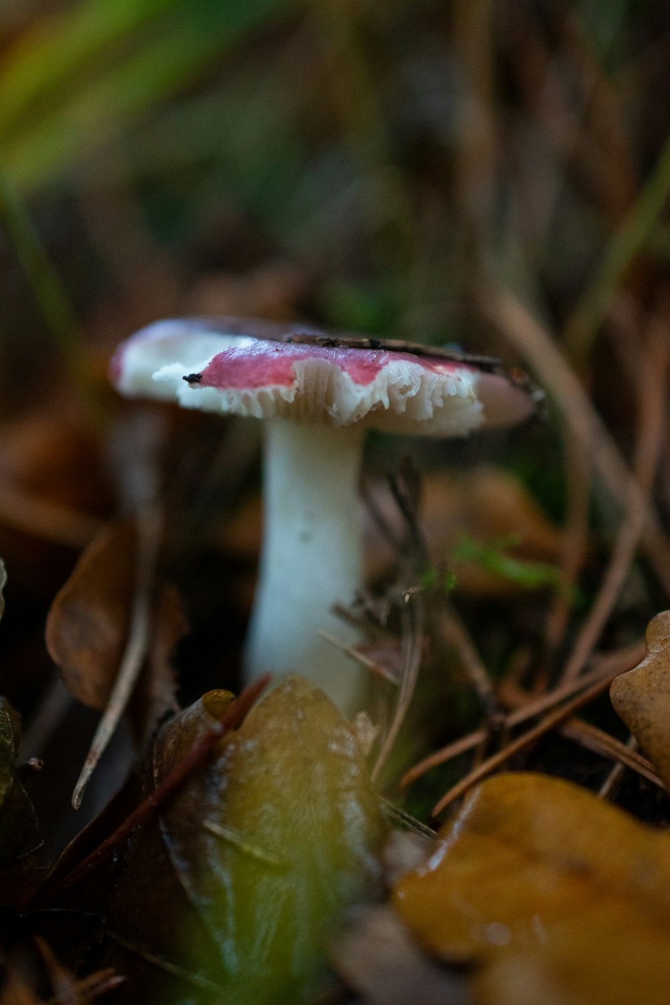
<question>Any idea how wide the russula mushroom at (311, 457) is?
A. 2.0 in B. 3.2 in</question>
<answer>A</answer>
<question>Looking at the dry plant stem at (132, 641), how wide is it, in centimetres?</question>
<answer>0.3 cm</answer>
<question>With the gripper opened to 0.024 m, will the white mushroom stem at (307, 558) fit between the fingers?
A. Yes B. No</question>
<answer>A</answer>
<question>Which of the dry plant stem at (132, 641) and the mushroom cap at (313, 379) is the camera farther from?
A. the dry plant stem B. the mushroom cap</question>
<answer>A</answer>
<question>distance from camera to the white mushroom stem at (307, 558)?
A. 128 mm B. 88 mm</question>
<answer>A</answer>
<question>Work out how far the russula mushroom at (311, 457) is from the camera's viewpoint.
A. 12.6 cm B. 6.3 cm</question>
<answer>A</answer>
